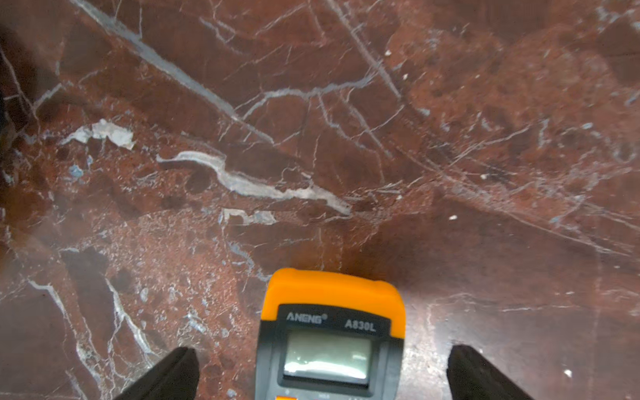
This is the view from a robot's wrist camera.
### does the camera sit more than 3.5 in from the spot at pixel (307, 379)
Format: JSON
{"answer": true}

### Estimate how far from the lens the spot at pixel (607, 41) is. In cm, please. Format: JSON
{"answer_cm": 13}

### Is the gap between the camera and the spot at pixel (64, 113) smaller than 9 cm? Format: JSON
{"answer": false}

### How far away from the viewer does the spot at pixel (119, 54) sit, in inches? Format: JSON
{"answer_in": 7}

